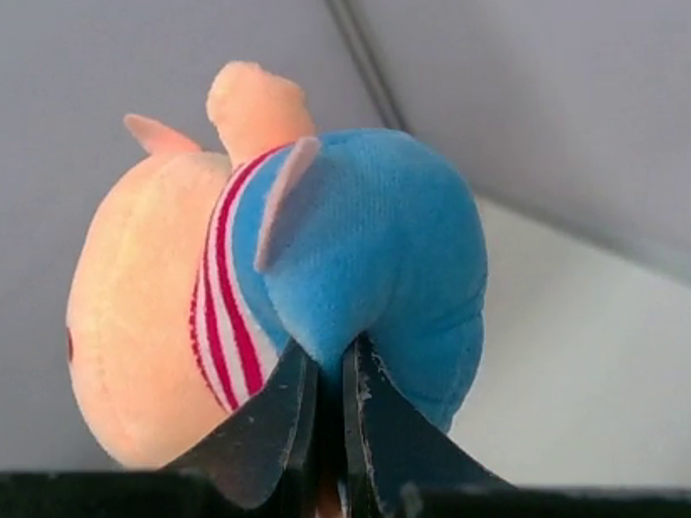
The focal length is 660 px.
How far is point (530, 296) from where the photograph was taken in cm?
76.7

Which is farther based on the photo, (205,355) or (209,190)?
(209,190)

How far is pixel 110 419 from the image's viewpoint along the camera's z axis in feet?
0.57

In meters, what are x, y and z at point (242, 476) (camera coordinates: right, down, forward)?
(-0.011, 0.024, 0.072)

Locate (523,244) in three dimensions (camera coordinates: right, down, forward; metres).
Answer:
(0.223, -0.018, 0.824)

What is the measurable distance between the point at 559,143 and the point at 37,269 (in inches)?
23.64

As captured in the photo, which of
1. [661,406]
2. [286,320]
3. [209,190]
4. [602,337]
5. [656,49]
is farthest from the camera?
[602,337]

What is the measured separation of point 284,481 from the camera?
7.0 centimetres

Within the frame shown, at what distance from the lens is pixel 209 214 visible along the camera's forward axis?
0.18 meters

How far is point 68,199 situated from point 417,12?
44.7cm

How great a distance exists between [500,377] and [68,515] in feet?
2.34

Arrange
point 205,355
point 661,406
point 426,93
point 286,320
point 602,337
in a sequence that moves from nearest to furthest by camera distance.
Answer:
point 286,320, point 205,355, point 661,406, point 602,337, point 426,93

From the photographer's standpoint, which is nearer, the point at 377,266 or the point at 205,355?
the point at 377,266

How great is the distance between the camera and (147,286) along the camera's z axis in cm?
17.7

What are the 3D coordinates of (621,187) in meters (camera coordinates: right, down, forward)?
(0.296, -0.077, 0.702)

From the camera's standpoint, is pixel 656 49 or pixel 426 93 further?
pixel 426 93

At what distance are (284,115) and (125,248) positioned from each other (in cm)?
5.7

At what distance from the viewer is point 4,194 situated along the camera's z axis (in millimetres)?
692

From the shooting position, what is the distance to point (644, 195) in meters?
0.68

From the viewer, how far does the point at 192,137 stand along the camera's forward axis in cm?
79.7

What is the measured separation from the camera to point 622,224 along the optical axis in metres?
0.75

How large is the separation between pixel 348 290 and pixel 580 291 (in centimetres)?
67.2

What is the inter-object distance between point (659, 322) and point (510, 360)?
6.27 inches
